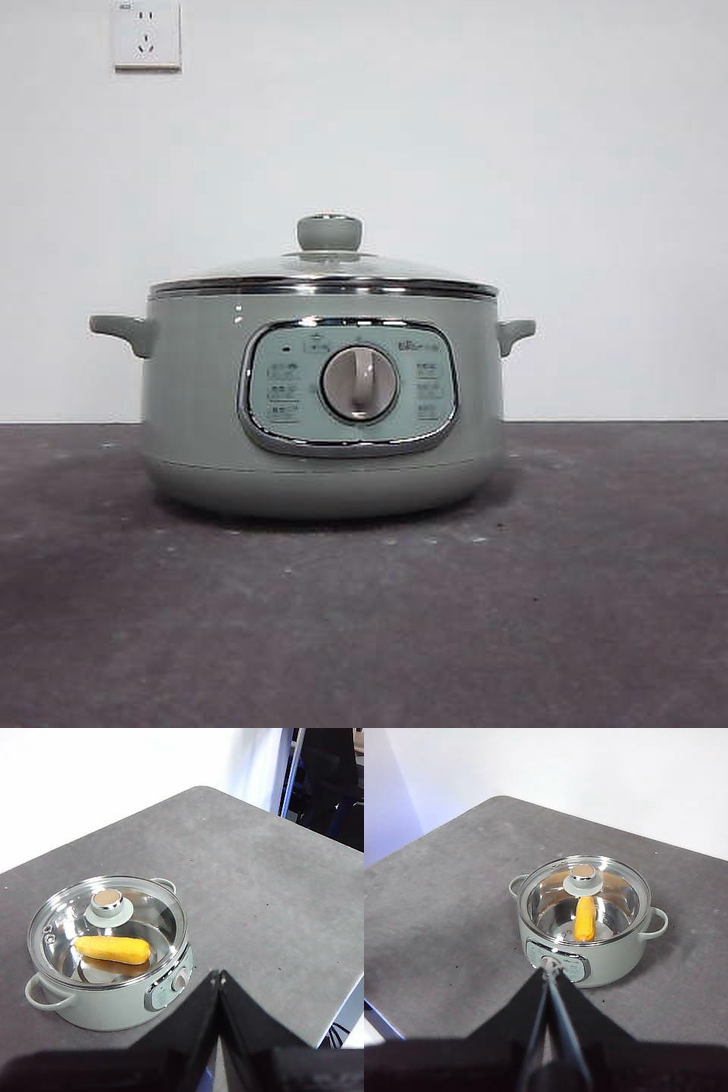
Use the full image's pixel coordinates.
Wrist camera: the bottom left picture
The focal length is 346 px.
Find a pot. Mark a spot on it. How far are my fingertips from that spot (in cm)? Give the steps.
Where the fingertips would meet: pixel (217, 982), depth ≈ 13.3 cm
Pot: pixel (114, 992), depth ≈ 47.5 cm
Forward = object depth - fingertip depth = 47.5 - 13.3 = 34.2 cm
Right of the fingertips ≈ -14.2 cm
Down from the fingertips ≈ 8.3 cm
Total distance = √(forward² + right² + down²) = √(34.2² + (-14.2)² + 8.3²) = 37.9 cm
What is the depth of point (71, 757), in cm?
83.1
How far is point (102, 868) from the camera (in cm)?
86.1
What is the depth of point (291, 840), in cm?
100.5
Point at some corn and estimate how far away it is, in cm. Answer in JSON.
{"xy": [112, 950], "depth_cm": 59.3}
